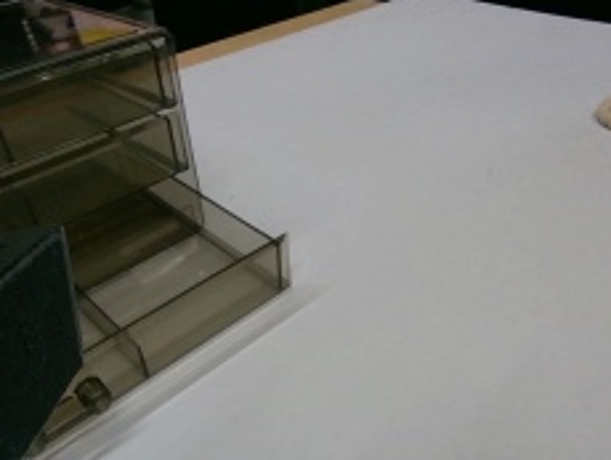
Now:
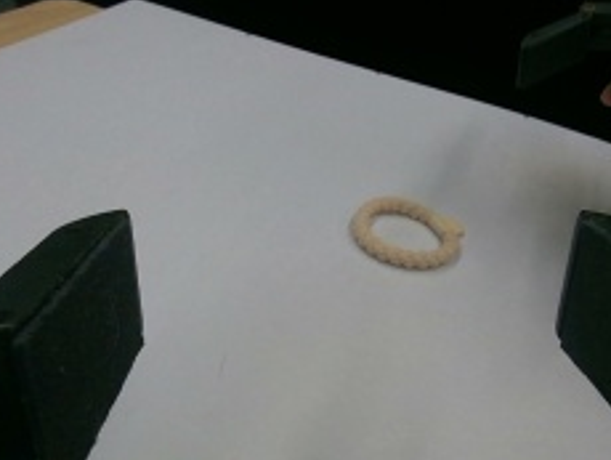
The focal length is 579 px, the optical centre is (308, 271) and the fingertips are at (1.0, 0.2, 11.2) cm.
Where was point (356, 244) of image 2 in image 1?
[598, 121]
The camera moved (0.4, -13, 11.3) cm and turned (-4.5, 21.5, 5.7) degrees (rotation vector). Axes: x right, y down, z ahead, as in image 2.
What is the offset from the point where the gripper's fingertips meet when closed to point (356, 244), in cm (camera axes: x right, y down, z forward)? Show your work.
Same point in image 1: (598, 121)
Lens distortion: small
Corrected for the turn = (598, 121) rotated by (4.5, -21.5, -5.7) degrees = (347, 73)
Disparity in y = 73 - 244 = -171 px
Pixels from centre = 73 - 271 = -198 px
Depth = (focal length * move down - pixels from centre * move ahead) / disparity = (579 * (-13) - (-198) * 11.3) / (-171) = (-7527 - (-2237.4)) / (-171) = -5289.6 / (-171) = 30.9 cm
Right of the camera = (x - centre x) * depth / focal length = (356 - 308) * 30.9 / 579 = 2.6 cm
Down from the camera = (y - centre y) * depth / focal length = (244 - 271) * 30.9 / 579 = -1.4 cm
Offset = (right, down, depth) - fingertips = (2.6, -1.4, 30.9) - (1.0, 0.2, 11.2) = (1.6, -1.6, 19.7) cm
Between the fingers? no
